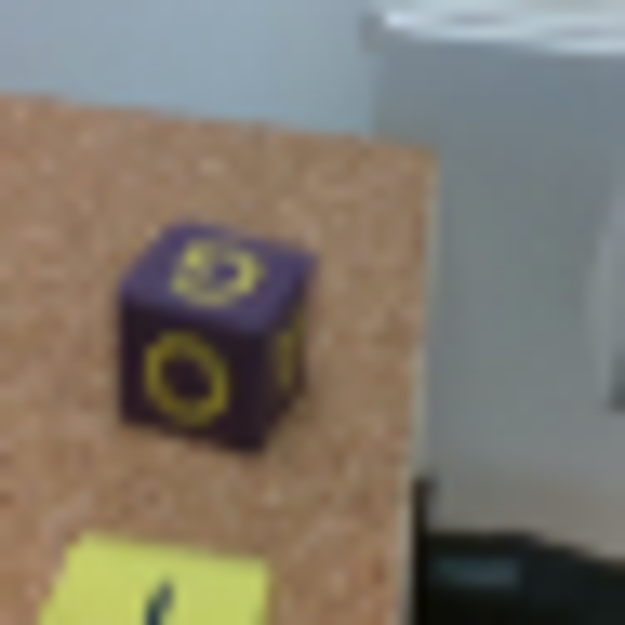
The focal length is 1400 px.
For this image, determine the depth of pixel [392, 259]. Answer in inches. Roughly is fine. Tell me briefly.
Pixel [392, 259] has a depth from the camera of 15 in.
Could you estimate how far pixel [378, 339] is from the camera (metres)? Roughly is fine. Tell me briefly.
Along the camera's viewing axis, pixel [378, 339] is 0.35 m out.
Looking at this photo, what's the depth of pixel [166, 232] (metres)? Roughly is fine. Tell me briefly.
The camera sees pixel [166, 232] at a depth of 0.31 m.
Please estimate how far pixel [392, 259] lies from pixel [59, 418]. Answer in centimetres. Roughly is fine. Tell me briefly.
The real-world distance between pixel [392, 259] and pixel [59, 418] is approximately 11 cm.
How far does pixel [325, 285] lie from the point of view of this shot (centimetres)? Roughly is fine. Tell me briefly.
From the viewpoint of this photo, pixel [325, 285] is 37 cm away.
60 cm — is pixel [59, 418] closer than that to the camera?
Yes
